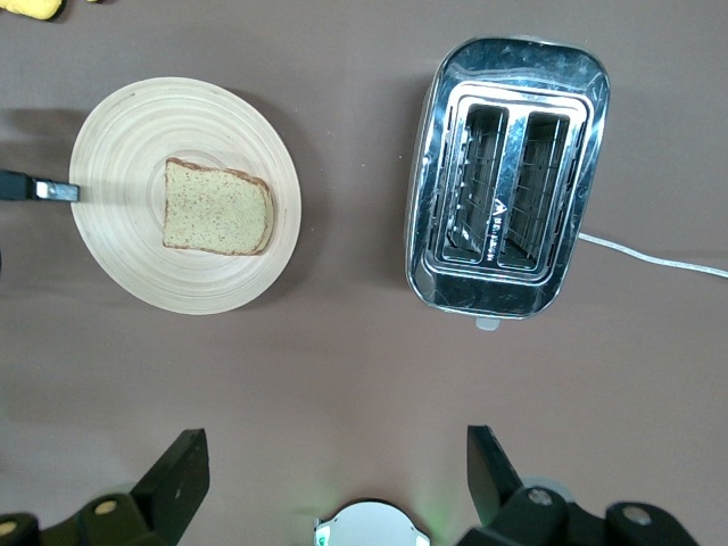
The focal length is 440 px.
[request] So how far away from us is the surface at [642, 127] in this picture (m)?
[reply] About 0.54 m from the camera.
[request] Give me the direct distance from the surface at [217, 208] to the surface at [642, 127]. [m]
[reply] Looks like 0.54 m.
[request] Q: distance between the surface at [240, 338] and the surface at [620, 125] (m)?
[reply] The distance is about 0.58 m.
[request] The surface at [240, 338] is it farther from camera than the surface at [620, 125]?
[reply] Yes
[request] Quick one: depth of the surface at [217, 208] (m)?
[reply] It's roughly 0.57 m from the lens.
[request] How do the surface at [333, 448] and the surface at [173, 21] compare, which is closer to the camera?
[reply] Closer: the surface at [173, 21]
